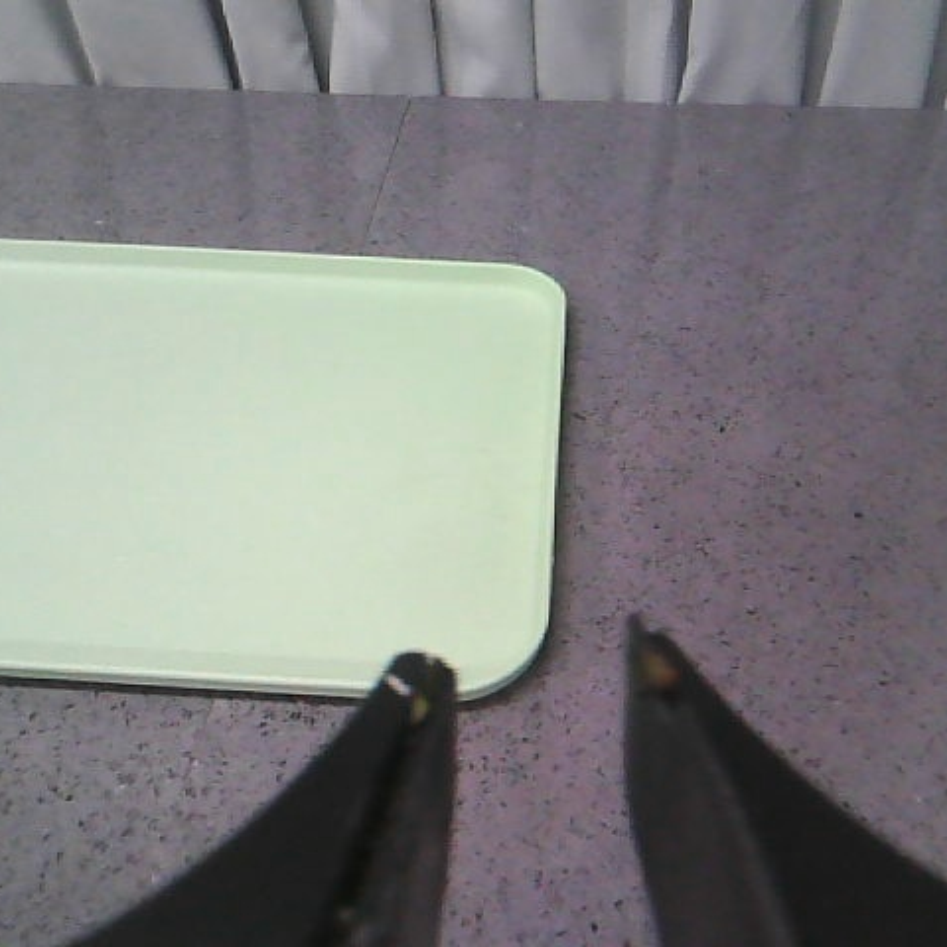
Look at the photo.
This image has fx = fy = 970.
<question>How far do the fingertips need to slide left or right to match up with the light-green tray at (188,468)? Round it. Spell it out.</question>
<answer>fourteen centimetres to the left</answer>
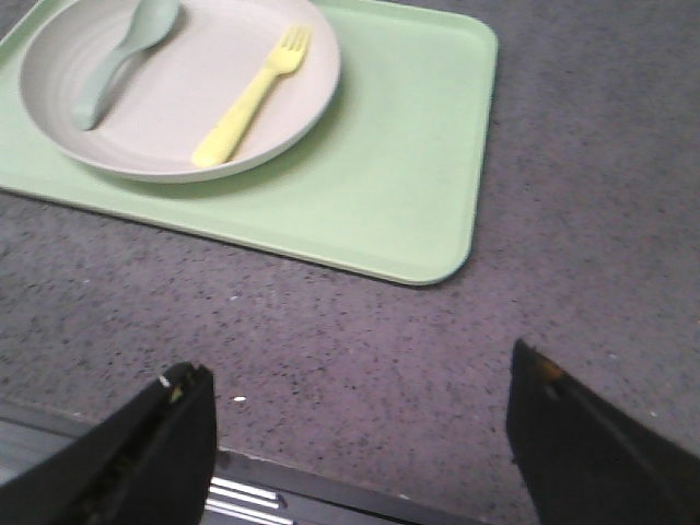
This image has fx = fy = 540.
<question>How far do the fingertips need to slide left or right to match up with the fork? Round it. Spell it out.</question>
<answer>nine centimetres to the left</answer>
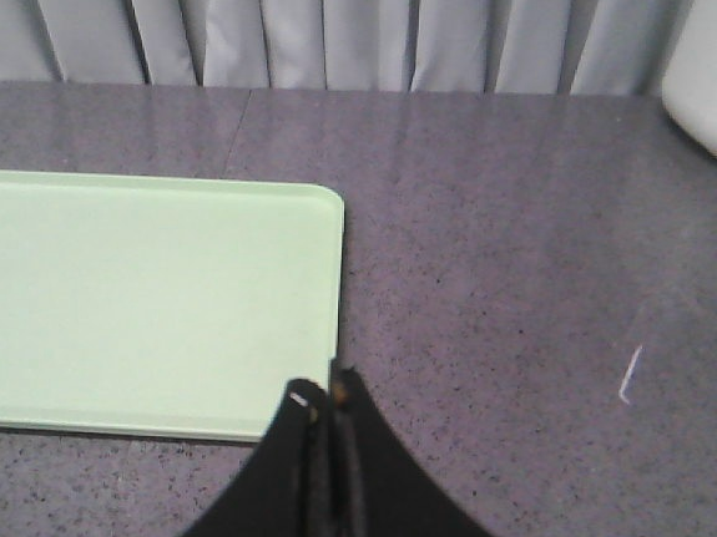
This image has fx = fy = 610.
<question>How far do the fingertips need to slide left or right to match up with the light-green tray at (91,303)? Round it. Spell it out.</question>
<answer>sixteen centimetres to the left</answer>
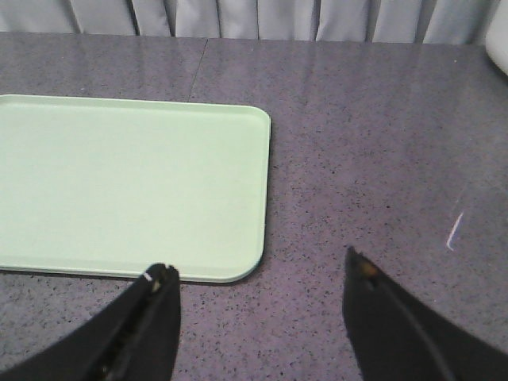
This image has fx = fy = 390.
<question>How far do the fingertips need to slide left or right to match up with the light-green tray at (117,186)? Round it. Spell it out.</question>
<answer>fourteen centimetres to the left</answer>
